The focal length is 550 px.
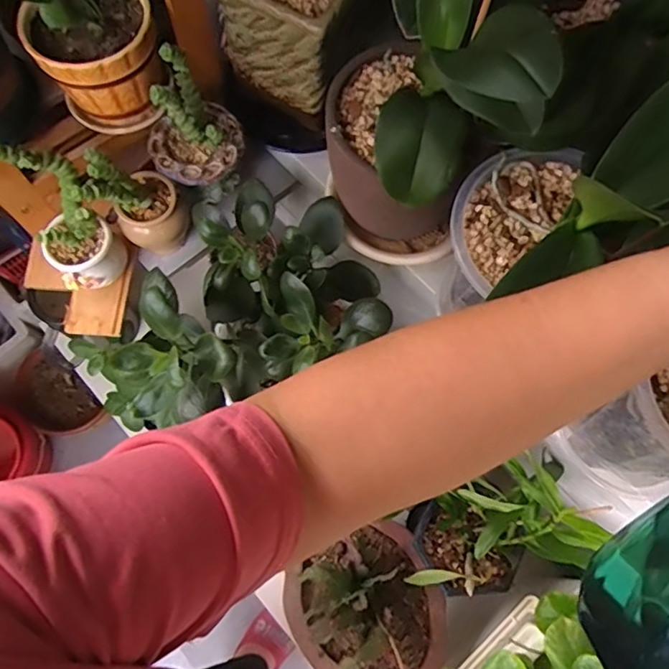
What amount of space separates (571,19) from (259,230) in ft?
1.041

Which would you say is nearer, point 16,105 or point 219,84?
point 16,105

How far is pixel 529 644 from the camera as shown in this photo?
638 millimetres

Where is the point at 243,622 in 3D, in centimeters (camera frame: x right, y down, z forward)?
(-19.4, 61.7, 118.4)

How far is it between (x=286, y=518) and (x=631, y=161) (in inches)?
11.60

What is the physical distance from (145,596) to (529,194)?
354mm

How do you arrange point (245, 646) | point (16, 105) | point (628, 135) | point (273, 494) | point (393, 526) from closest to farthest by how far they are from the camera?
1. point (273, 494)
2. point (628, 135)
3. point (16, 105)
4. point (393, 526)
5. point (245, 646)

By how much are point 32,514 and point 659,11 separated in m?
0.506

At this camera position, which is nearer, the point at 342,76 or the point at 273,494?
the point at 273,494

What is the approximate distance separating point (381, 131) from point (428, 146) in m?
0.036

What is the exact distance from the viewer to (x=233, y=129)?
21.94 inches

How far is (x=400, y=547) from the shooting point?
32.03 inches

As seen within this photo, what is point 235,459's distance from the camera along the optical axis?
0.750 ft

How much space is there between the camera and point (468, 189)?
0.402 metres

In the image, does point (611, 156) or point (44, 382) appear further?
point (44, 382)

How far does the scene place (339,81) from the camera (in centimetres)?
45.4

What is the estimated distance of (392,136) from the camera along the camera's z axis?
0.398m

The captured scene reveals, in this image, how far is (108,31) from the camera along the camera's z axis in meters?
0.489

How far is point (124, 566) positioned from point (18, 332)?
111.5cm

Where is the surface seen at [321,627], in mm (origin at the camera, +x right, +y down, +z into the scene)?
(-17, 369, 696)

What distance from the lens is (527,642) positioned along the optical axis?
641mm

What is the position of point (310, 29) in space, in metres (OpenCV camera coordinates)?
(-0.020, -0.252, 0.456)

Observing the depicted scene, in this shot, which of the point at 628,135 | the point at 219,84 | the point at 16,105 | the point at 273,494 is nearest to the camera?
the point at 273,494
